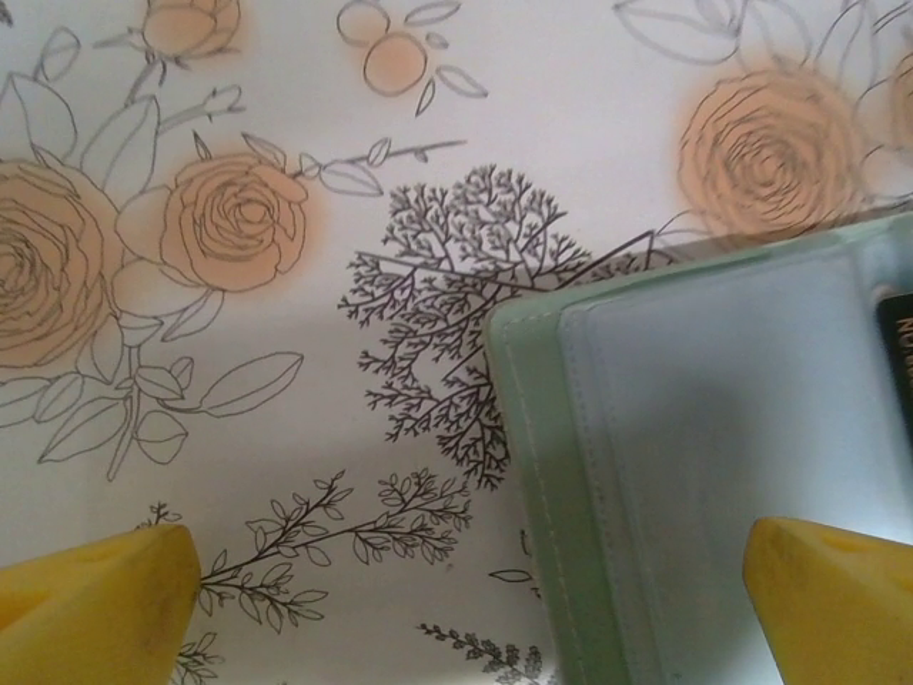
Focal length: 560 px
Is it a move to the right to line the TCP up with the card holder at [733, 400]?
yes

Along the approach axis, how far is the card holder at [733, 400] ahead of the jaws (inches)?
0.8 inches

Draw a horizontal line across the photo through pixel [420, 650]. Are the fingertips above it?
yes

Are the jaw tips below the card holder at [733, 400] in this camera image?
yes

